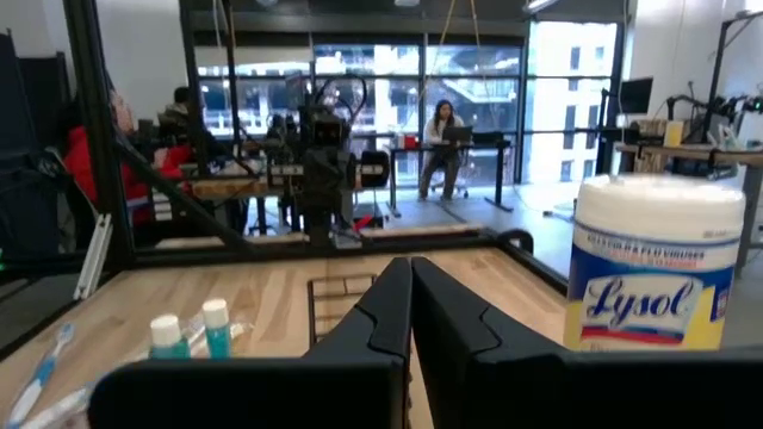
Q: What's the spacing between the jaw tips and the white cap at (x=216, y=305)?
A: 324 millimeters.
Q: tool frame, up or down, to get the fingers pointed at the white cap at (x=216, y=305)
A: Down.
